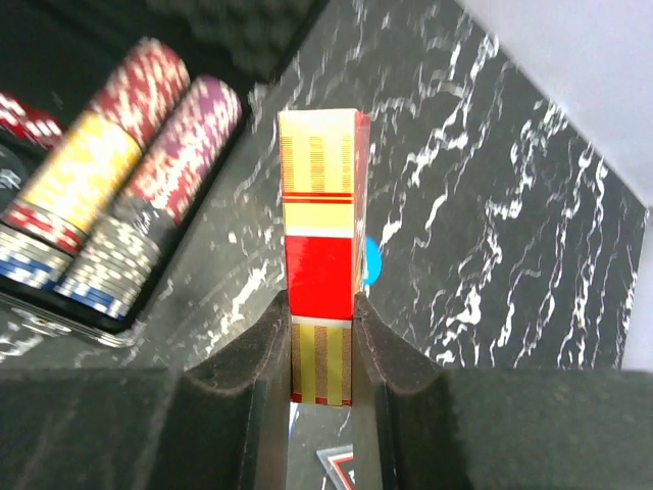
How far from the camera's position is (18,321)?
249mm

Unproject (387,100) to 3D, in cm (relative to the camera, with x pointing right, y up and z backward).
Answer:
(6.4, 15.8, -42.6)

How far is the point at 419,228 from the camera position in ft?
1.347

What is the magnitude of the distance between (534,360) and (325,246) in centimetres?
43.2

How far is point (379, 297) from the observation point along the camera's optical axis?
37.2 cm

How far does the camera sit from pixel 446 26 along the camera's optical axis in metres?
0.496

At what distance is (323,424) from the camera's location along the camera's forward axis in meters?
0.324

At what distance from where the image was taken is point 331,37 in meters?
0.409

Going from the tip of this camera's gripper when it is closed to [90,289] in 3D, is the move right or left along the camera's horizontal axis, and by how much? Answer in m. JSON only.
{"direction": "left", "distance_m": 0.135}

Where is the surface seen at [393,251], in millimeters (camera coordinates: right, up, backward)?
(64, -3, -390)

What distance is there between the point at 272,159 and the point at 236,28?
10.8 centimetres

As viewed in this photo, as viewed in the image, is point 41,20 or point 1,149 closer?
point 1,149

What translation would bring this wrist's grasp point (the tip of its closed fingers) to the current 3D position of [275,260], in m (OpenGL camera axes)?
(-0.041, 0.010, -0.185)

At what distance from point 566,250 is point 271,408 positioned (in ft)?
1.802

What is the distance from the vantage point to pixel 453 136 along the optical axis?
46.1 cm

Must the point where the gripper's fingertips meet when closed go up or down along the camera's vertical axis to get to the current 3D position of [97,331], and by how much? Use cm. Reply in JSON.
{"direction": "down", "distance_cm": 2.9}

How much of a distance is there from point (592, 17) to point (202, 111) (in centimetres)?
48.3

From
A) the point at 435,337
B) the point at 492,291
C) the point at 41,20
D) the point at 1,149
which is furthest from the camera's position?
the point at 492,291

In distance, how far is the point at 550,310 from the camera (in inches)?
18.78

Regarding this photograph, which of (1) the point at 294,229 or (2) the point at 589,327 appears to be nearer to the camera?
(1) the point at 294,229

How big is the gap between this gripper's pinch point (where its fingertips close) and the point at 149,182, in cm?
16.7

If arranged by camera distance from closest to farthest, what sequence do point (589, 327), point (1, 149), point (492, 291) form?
point (1, 149) → point (492, 291) → point (589, 327)

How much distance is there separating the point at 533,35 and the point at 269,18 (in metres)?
0.417

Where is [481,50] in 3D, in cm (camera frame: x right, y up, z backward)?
(20.1, 25.9, -51.8)

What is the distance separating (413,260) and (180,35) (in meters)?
0.279

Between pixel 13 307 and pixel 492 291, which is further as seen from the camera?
pixel 492 291

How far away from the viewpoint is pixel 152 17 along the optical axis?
28.2cm
